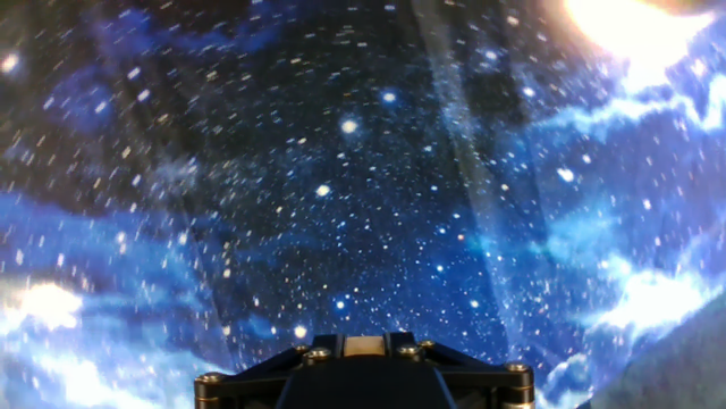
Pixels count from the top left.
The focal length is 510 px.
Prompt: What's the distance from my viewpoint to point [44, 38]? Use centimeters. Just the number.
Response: 39.4

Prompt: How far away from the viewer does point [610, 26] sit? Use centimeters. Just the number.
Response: 37.2

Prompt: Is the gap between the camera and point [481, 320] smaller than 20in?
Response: yep

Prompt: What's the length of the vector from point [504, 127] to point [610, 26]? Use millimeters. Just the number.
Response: 103

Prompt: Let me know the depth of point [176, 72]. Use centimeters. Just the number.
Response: 39.1

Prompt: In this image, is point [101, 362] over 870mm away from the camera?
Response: nope

